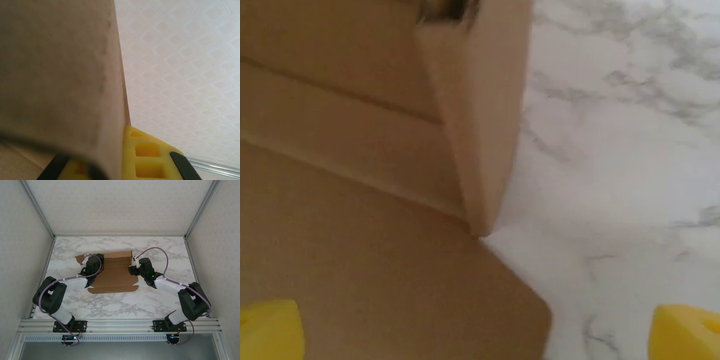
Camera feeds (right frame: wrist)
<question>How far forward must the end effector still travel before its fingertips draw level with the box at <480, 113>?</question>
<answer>1.5 inches</answer>
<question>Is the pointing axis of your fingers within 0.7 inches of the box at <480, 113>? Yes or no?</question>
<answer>No</answer>
